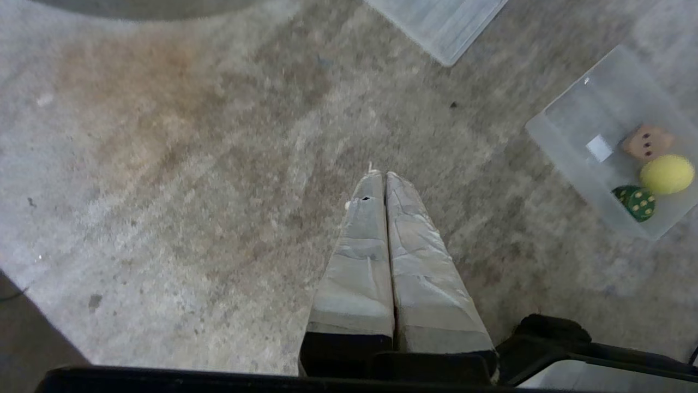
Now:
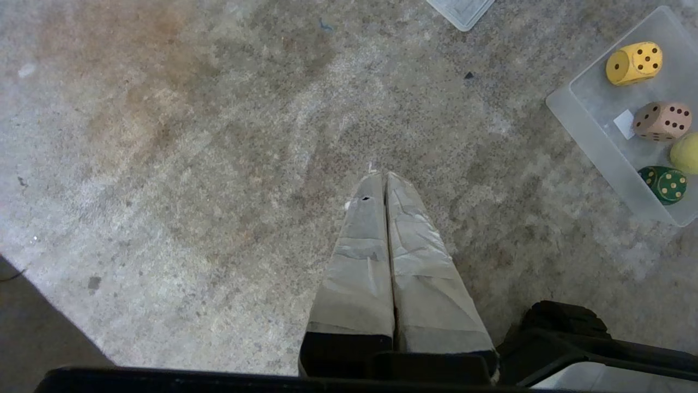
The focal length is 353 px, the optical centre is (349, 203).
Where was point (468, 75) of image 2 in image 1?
[453, 105]
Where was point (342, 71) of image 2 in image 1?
[337, 100]
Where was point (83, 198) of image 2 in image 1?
[89, 218]
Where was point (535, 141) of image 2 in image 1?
[516, 164]
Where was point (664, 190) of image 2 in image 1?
[635, 207]
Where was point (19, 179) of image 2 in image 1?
[29, 200]
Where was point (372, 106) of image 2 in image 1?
[365, 132]
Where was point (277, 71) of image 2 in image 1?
[278, 101]
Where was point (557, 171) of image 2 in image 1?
[538, 191]
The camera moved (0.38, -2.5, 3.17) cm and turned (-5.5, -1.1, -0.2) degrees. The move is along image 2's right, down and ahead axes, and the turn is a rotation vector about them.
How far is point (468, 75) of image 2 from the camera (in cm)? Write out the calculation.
In image 1: (453, 105)
Lens distortion: small
With the camera's turn undone = (453, 105) rotated by (5.5, 1.1, 0.2) degrees = (464, 67)
Parallax in y = 67 − 75 = -8 px, too small to triangulate
Depth ≈ 56.3 cm
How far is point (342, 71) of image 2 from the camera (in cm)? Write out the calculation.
In image 1: (337, 100)
Lens distortion: small
With the camera's turn undone = (337, 100) rotated by (5.5, 1.1, 0.2) degrees = (344, 62)
Parallax in y = 62 − 71 = -9 px, too small to triangulate
Depth ≈ 55.8 cm
